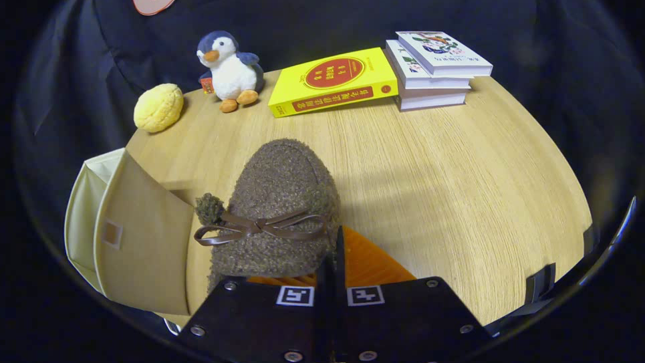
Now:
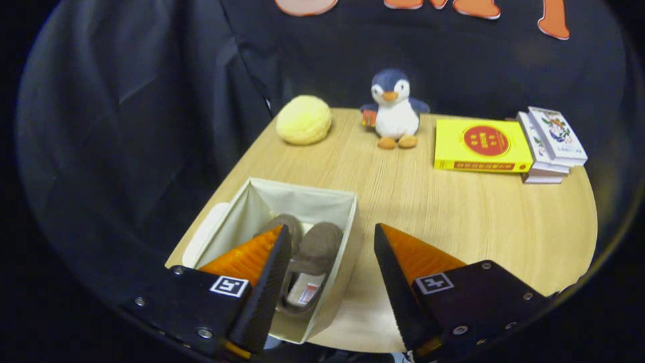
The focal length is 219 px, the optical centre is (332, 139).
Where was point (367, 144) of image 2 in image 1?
[213, 113]
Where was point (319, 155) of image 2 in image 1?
[171, 136]
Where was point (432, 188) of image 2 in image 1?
[270, 138]
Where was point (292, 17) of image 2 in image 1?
[149, 16]
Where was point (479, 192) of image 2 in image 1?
[331, 131]
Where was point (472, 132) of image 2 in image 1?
[318, 69]
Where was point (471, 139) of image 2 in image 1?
[315, 75]
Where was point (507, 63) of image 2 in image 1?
out of view
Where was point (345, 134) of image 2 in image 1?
[197, 109]
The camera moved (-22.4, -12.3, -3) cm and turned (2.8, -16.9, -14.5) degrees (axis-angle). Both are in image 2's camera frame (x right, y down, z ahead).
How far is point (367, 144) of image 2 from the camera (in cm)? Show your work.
Same point in image 1: (213, 113)
Lens distortion: too large to triangulate
Depth by eye ≈ 61.2 cm
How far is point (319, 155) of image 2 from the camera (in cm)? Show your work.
Same point in image 1: (171, 136)
Lens distortion: too large to triangulate
Depth by eye ≈ 60.5 cm
